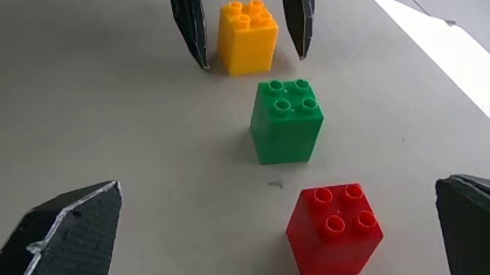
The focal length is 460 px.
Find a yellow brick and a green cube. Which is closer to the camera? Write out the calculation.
Yellow brick: pixel (249, 28), depth ≈ 28.0 cm
Green cube: pixel (288, 116), depth ≈ 23.3 cm
Depths: 23.3 < 28.0
Answer: green cube
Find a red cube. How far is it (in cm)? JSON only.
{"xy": [335, 233], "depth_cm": 18.5}
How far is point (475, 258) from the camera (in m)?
0.083
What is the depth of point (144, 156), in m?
0.253
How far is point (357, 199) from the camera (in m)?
0.196
